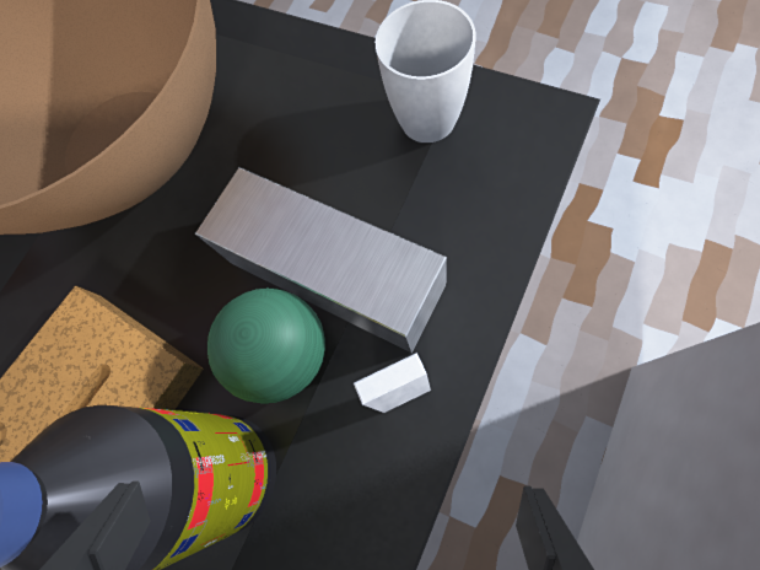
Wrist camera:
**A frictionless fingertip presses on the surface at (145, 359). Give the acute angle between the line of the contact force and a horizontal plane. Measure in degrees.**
90

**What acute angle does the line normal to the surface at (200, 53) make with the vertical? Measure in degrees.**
82

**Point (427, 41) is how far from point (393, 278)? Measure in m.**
0.17

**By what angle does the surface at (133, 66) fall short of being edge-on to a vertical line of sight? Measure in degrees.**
47

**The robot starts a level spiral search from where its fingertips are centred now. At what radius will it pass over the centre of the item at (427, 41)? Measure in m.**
0.25

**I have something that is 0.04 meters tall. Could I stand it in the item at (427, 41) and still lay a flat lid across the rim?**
Yep

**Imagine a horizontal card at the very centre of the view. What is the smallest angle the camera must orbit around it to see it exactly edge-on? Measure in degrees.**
71

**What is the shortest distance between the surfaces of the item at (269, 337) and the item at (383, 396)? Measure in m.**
0.03

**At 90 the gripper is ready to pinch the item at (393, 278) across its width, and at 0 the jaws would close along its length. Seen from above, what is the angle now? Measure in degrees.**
27

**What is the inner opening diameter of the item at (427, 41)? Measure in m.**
0.06

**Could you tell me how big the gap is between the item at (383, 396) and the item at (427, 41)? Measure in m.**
0.16

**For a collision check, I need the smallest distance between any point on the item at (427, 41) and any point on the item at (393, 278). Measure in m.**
0.08

